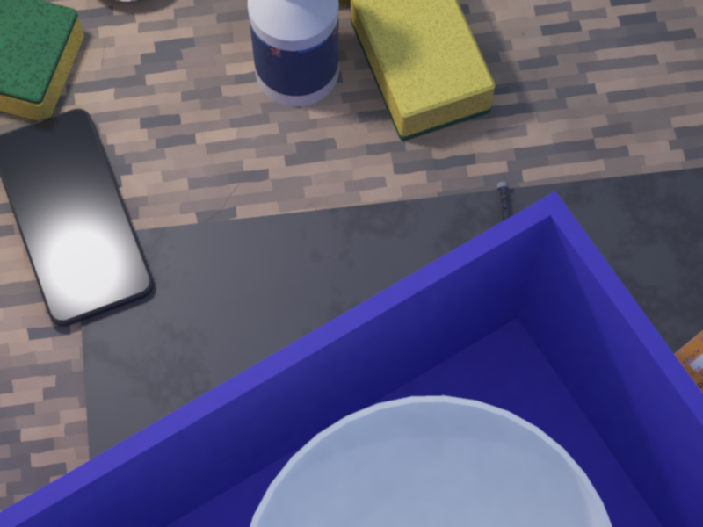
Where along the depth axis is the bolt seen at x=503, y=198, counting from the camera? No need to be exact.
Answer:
39 inches
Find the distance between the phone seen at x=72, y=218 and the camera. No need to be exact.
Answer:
39 inches
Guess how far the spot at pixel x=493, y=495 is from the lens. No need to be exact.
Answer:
32 inches
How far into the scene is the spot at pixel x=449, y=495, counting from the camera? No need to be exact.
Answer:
32 inches
